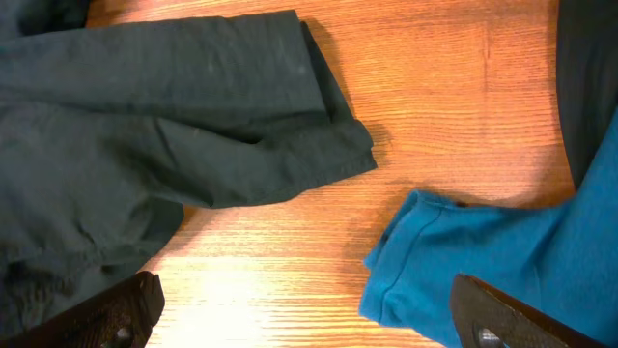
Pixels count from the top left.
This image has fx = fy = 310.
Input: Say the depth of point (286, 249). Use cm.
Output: 27.9 cm
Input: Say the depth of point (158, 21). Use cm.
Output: 25.7 cm
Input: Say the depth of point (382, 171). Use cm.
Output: 26.4 cm
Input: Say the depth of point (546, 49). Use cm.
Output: 24.2 cm
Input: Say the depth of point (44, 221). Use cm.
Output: 28.2 cm
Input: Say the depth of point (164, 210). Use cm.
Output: 26.4 cm
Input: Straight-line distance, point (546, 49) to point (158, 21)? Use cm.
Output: 31.1 cm
